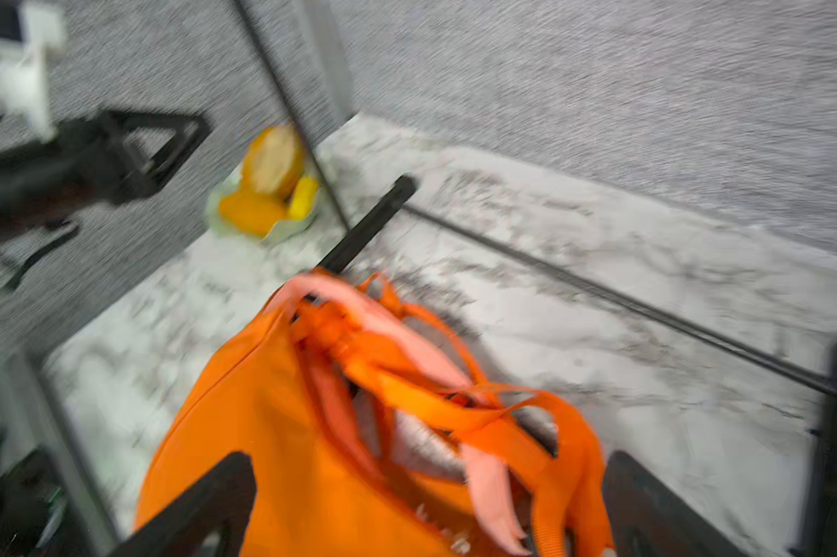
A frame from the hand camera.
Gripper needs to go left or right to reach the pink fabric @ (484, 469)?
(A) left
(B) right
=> B
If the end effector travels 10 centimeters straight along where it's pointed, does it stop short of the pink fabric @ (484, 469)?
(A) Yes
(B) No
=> A
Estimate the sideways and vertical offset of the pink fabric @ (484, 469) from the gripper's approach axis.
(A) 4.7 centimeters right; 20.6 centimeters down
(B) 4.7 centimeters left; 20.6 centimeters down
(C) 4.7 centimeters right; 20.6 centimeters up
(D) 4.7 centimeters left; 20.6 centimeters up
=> A
